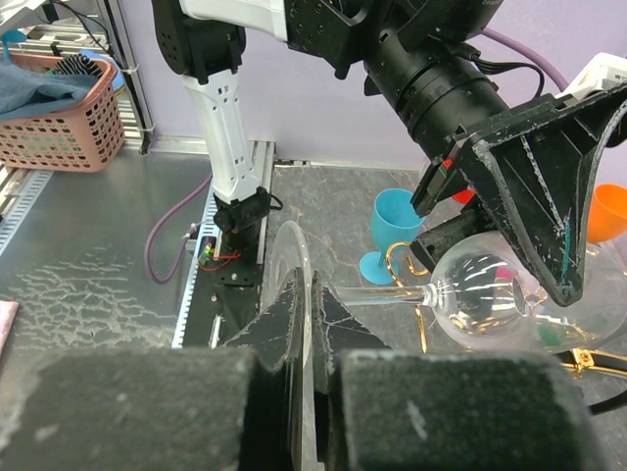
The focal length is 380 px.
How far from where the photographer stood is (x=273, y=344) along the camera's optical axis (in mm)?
78

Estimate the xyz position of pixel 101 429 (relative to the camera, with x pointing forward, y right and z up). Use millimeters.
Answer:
(31, -17, -16)

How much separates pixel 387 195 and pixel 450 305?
0.44 m

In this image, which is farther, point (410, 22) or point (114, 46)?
point (114, 46)

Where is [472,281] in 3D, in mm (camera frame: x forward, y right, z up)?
(192, 80, -22)

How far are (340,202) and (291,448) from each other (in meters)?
0.77

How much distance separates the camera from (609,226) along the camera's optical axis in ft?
2.12

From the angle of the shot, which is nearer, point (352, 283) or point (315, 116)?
point (352, 283)

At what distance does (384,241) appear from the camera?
61.0 cm

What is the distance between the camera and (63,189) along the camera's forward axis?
784 millimetres

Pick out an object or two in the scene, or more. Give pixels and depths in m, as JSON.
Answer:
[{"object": "pink basket", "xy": [59, 118], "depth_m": 0.690}]

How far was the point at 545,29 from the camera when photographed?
0.73 meters

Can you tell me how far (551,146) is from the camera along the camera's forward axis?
0.610 feet

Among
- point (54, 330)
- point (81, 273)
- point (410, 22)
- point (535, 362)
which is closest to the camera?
point (535, 362)

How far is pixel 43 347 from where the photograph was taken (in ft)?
1.89

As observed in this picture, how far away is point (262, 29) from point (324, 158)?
0.64 m

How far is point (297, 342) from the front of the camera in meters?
0.08

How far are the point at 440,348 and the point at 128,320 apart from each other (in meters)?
0.51
